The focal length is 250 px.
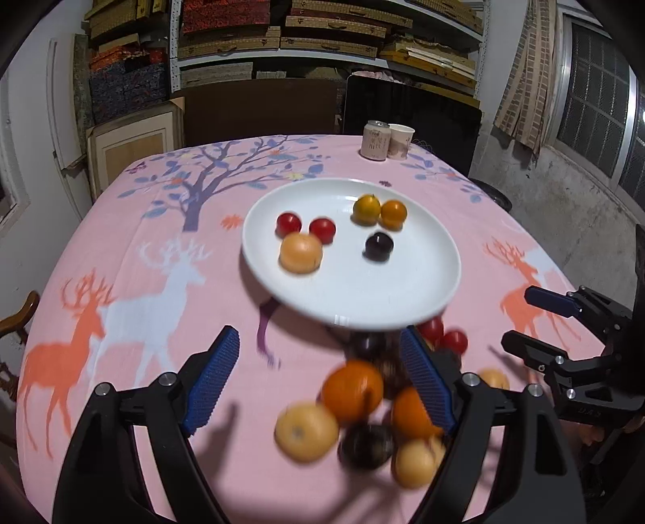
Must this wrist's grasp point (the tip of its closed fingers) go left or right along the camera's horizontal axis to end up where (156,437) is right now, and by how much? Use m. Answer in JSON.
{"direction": "left", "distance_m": 0.045}

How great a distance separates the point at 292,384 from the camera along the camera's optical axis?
18.3 cm

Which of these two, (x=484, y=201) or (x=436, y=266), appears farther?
(x=484, y=201)

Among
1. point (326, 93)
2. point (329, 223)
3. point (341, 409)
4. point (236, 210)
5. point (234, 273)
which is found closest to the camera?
point (341, 409)

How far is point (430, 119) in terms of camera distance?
1201mm

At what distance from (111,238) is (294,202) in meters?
0.284

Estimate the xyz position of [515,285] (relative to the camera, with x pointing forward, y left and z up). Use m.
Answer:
(0.282, -0.292, -0.030)

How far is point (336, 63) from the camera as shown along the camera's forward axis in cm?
105.4

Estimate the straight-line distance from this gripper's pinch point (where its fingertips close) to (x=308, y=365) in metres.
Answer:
0.083

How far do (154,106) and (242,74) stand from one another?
1.639ft

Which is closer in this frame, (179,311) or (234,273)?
(179,311)

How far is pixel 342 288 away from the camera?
9.86 inches

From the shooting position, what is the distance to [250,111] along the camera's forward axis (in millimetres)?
1078

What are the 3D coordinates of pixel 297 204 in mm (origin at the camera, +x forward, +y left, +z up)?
(337, 30, 86)

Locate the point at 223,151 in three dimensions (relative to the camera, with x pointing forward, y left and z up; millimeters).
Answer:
(520, 229, 274)

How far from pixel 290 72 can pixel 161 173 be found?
3.555ft

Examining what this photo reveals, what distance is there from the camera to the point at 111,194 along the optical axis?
0.359m

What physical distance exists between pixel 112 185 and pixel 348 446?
62.5cm

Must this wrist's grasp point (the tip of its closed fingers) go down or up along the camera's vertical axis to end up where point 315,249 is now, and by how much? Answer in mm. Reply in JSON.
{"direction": "up", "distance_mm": 51}

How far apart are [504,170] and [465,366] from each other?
1.690m

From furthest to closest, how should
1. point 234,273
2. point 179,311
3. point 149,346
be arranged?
point 234,273 > point 179,311 > point 149,346

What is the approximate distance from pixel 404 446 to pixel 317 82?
143.4cm

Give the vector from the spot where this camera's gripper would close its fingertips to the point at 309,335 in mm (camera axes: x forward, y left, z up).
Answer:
(87, 8, -29)

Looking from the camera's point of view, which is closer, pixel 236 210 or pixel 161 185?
pixel 236 210

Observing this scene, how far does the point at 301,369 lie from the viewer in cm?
19.4

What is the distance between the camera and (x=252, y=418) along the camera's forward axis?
15.8cm

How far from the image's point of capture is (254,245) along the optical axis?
25.5 centimetres
